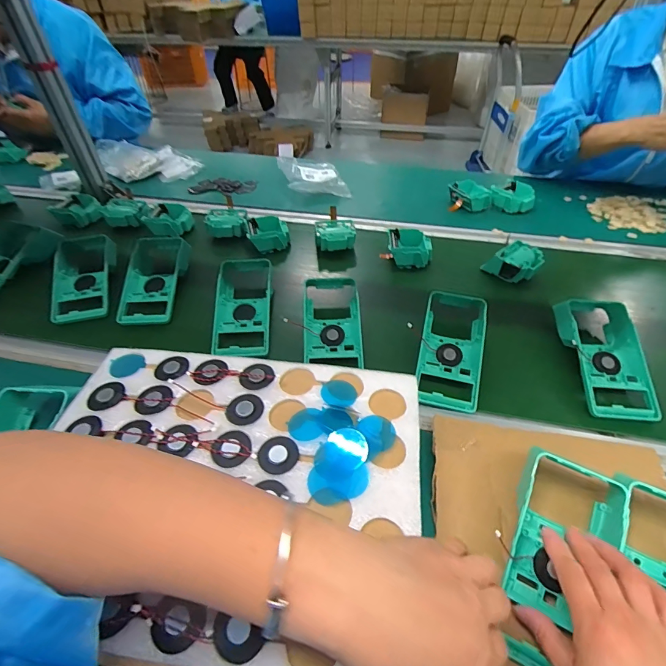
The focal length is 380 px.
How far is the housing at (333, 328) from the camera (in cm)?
55.9
